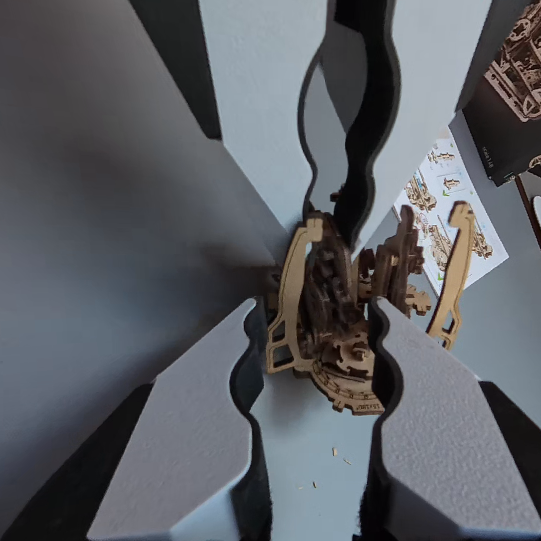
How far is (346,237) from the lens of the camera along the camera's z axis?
0.134 metres

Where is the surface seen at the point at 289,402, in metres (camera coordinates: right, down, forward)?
(0.009, 0.058, 0.168)

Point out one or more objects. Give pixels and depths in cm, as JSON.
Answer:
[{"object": "model", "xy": [326, 319], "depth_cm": 13.4}]

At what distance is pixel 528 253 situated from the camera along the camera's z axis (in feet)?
1.255

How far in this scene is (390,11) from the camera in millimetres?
90

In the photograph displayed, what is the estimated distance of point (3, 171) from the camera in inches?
5.95

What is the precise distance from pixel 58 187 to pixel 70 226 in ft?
0.050

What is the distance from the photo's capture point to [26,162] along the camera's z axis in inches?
6.18

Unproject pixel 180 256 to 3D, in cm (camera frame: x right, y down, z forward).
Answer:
(-3.5, -0.3, 17.2)

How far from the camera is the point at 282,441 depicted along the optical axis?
0.158m

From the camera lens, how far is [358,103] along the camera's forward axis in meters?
0.130

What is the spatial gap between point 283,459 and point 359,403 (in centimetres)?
4.2

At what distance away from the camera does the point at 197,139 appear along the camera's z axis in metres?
0.204

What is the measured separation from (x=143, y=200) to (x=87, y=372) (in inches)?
2.84
